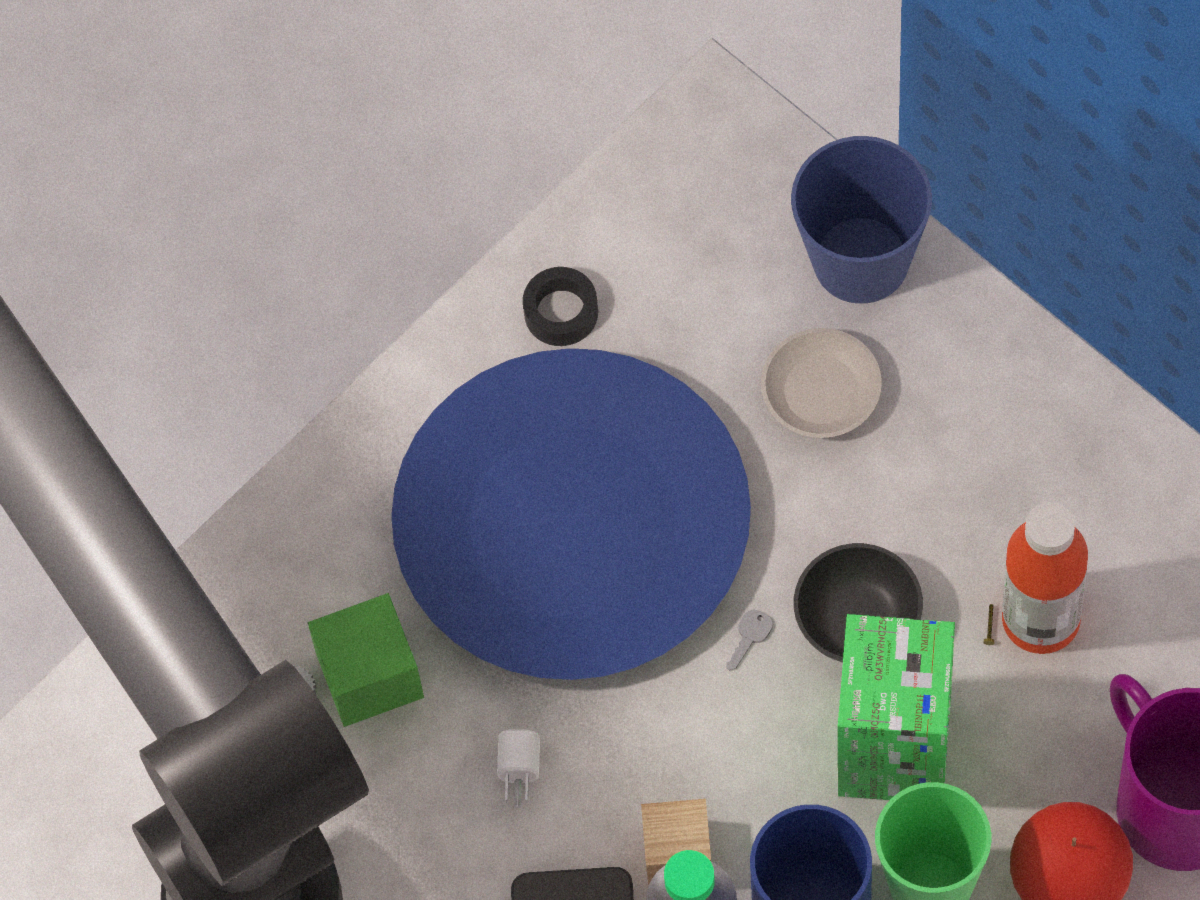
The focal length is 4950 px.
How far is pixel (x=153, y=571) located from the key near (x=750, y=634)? 0.60 m
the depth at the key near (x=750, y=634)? 3.17 m
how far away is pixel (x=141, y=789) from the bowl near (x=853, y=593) 0.47 m
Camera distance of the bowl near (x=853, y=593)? 3.18 m
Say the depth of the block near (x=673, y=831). 3.08 m
